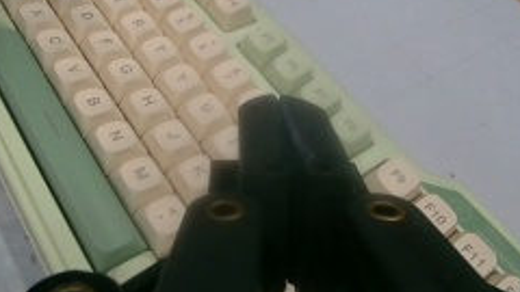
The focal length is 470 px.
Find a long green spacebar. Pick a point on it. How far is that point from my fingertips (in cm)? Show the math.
Where the fingertips would meet: at (276, 150), depth ~ 11.2 cm
Long green spacebar: at (100, 226), depth ~ 15.6 cm
Forward = object depth - fingertip depth = 15.6 - 11.2 = 4.4 cm
Right of the fingertips ~ -5.5 cm
Down from the fingertips ~ 2.8 cm
Total distance = sqrt(forward**2 + right**2 + down**2) = sqrt(4.4**2 + (-5.5)**2 + 2.8**2) = 7.6 cm
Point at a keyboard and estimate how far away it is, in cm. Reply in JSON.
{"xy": [111, 42], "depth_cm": 20.6}
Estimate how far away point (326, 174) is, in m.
0.081
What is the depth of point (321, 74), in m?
0.213
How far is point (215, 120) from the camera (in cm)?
19.0
